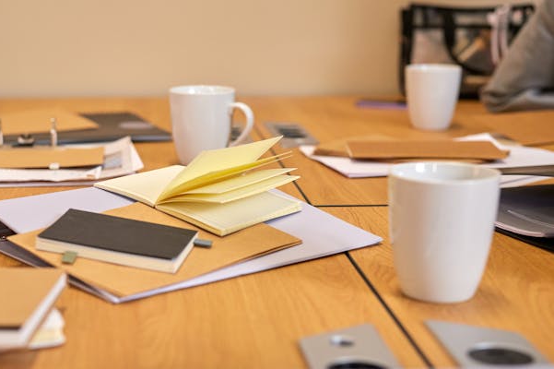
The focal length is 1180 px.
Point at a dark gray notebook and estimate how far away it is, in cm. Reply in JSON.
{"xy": [117, 240], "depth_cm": 103.2}
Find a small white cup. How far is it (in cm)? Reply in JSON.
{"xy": [442, 227], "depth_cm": 93.8}
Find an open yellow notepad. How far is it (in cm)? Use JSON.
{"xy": [214, 188], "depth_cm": 114.5}
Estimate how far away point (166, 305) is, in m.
0.968
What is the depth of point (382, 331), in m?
0.923
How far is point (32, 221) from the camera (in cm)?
110.1
